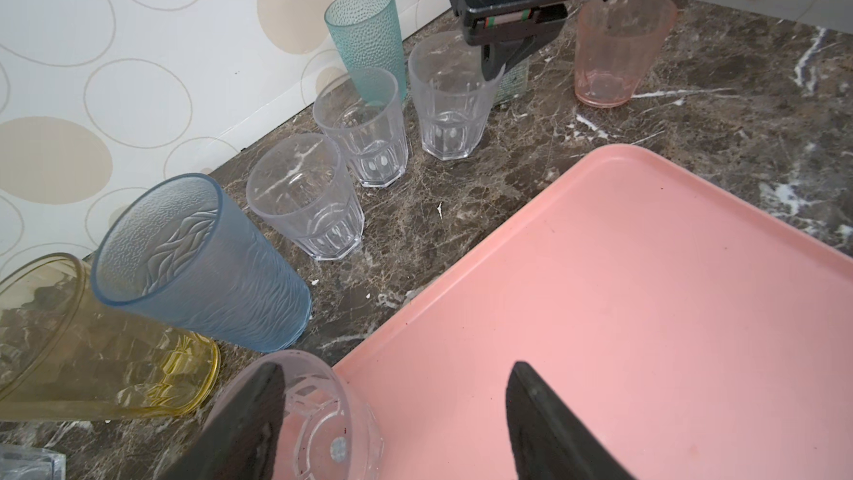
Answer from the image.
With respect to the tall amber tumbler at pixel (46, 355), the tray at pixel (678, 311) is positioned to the right in the frame.
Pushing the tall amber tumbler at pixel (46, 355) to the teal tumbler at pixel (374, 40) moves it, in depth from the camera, farther
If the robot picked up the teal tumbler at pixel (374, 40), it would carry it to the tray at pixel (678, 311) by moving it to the right in the frame.
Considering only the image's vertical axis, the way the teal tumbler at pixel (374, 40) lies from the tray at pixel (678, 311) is up.
